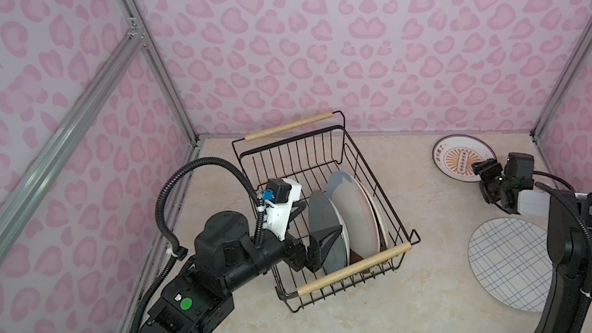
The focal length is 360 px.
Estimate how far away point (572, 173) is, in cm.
109.7
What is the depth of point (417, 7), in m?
0.942
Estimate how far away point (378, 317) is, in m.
0.851
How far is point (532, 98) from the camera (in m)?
1.161
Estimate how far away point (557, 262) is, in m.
0.585
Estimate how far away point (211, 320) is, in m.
0.471
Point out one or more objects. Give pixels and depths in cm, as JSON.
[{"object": "pastel abstract pattern plate", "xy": [359, 205], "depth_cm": 80.7}, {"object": "white star cartoon plate", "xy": [377, 216], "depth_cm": 78.5}]
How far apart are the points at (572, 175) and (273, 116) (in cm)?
96.0
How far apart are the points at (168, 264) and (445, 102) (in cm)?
93.1
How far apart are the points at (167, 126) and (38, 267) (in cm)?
55.1
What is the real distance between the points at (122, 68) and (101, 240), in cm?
40.0
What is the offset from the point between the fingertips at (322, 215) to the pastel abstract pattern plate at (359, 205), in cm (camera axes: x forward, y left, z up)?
15.4, -7.3, 0.1
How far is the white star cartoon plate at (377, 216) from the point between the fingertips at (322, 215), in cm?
17.3
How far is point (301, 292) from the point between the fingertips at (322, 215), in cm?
16.3
